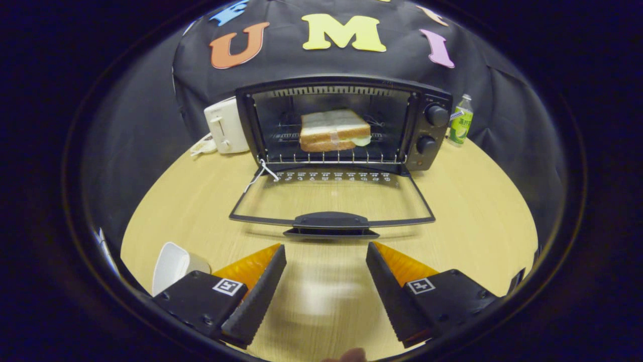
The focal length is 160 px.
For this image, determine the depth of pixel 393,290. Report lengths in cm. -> 7.2 cm.
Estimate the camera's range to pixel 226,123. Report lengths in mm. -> 298 mm.
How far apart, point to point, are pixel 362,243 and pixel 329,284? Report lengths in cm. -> 7.5 cm.
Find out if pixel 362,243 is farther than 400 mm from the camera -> No.
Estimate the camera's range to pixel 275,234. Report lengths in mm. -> 198 mm.
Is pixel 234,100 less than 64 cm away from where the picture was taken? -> Yes.
